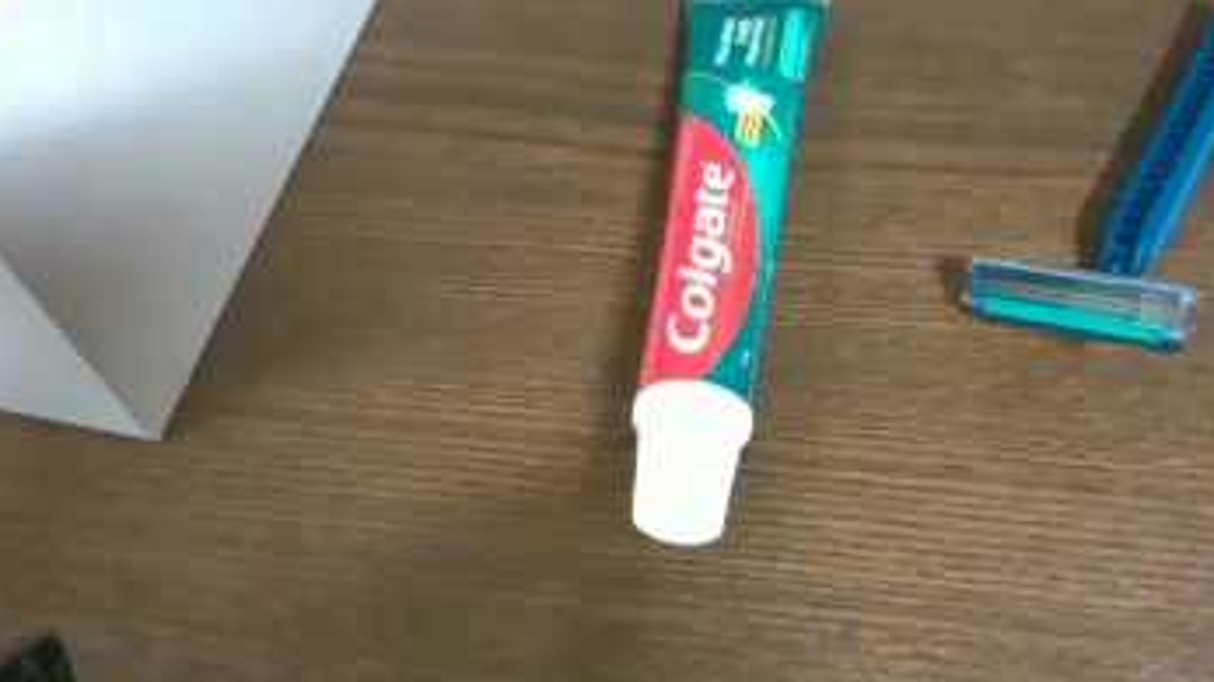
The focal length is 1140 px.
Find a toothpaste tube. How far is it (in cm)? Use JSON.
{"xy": [750, 26], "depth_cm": 25.9}
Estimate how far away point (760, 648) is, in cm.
19.3
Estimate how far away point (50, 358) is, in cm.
19.5
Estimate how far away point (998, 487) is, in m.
0.208
